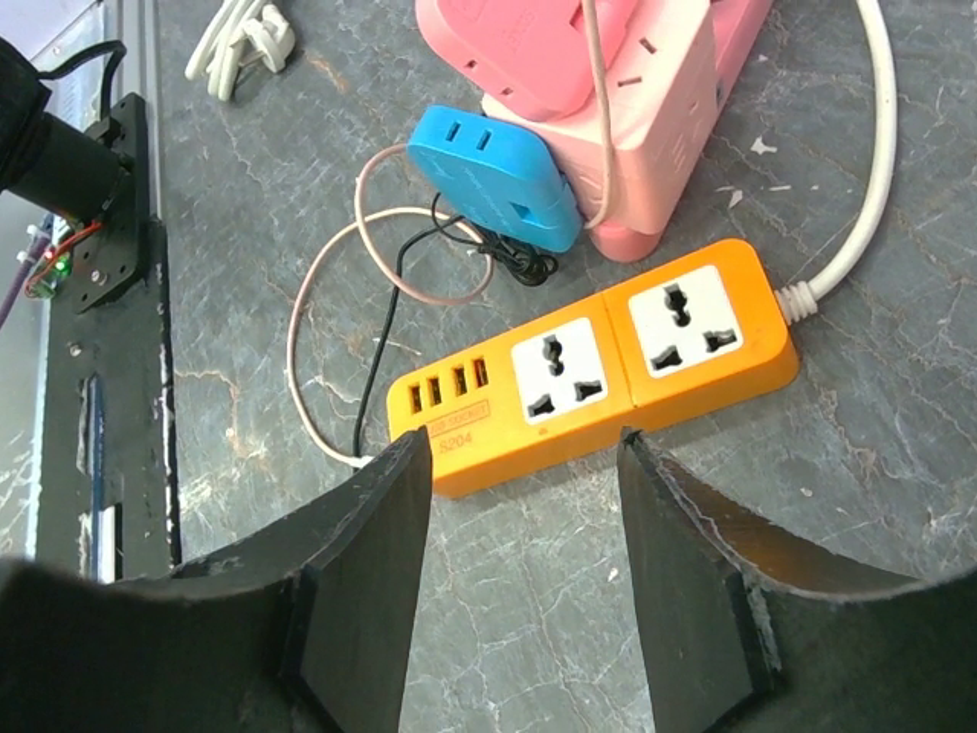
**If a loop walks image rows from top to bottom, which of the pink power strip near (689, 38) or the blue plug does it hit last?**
the blue plug

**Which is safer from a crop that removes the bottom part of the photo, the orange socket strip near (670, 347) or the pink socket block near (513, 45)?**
the pink socket block

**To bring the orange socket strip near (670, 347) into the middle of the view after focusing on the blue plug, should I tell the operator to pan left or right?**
right

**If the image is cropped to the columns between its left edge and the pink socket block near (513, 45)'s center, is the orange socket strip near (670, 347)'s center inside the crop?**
no

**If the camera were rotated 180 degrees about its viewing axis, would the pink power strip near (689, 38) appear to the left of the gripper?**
yes

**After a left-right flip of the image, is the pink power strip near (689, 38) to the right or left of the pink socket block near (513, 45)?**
left

